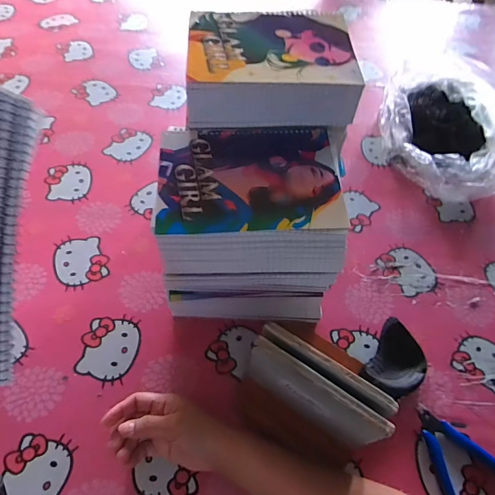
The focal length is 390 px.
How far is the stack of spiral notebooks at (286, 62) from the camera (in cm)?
47.8
